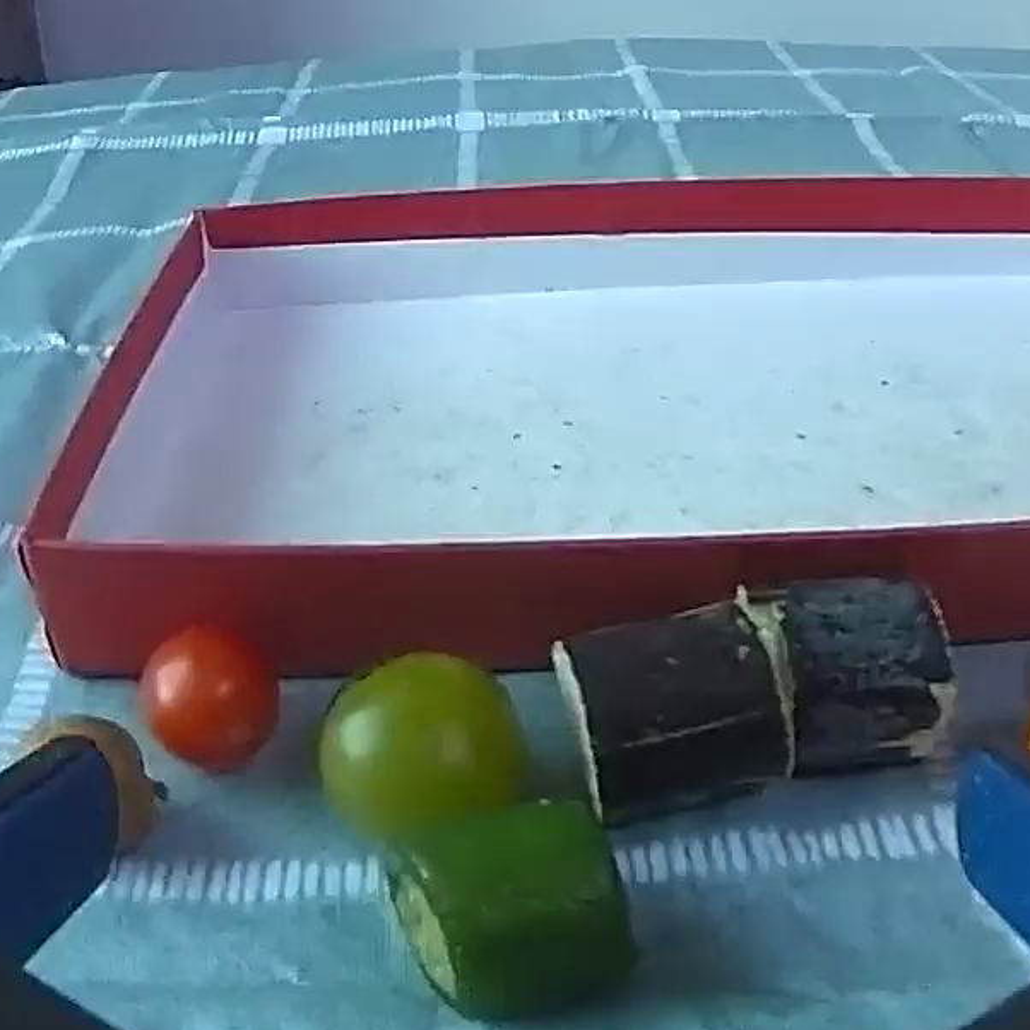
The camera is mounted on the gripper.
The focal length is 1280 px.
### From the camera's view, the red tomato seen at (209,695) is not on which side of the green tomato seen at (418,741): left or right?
Right.

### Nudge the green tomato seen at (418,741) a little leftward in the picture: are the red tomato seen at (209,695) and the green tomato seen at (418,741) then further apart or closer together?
Closer together.

